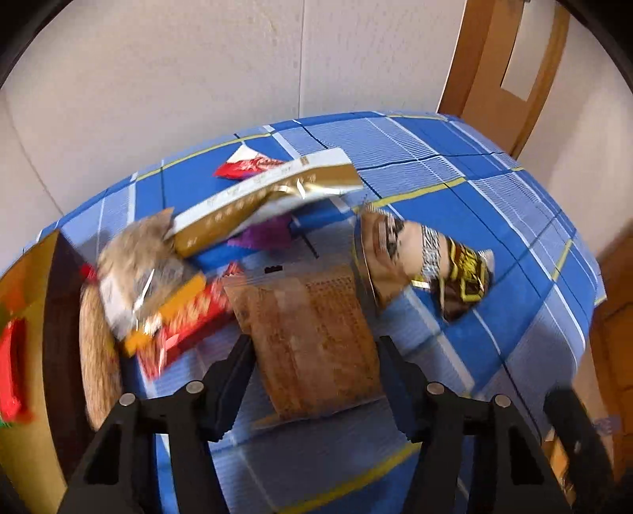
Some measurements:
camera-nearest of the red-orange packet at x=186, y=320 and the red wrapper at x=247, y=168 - the red-orange packet
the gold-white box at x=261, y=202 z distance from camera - 13 cm
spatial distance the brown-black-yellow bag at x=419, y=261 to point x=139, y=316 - 16 cm
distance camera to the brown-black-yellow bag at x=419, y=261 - 12 cm
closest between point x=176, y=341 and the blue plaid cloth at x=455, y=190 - point x=176, y=341
